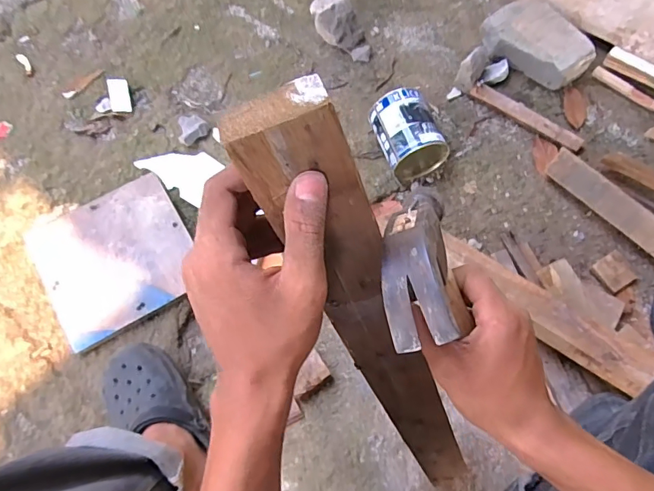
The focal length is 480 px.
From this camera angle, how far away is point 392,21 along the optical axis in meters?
1.050

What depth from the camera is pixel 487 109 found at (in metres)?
0.936

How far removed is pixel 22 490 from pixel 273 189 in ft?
1.277

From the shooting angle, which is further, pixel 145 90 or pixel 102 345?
pixel 145 90

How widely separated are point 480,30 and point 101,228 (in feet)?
2.757

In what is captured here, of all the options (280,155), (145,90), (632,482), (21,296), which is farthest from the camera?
(145,90)

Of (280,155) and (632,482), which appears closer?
(280,155)

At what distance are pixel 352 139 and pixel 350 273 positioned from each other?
0.686 metres

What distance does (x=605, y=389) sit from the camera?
67.4 centimetres

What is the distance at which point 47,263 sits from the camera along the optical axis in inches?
35.22

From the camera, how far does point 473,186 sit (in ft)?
2.914

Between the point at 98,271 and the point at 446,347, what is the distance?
738 millimetres

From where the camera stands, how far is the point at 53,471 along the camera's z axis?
47.8 cm

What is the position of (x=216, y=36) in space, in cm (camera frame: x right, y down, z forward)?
(-23.5, -45.3, 108.0)

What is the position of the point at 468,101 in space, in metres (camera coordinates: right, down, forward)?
(0.289, -0.290, 0.953)

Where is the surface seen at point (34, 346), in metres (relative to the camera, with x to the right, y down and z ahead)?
(-0.493, 0.174, 0.861)

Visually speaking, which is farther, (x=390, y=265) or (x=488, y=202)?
(x=488, y=202)

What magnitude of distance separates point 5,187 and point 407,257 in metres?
0.980

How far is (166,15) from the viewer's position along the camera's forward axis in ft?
3.660

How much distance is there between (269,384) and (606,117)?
3.046 ft

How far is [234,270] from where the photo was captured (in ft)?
0.821

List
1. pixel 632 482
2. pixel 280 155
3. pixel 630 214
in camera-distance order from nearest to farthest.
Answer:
pixel 280 155
pixel 632 482
pixel 630 214

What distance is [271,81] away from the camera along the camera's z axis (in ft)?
3.371
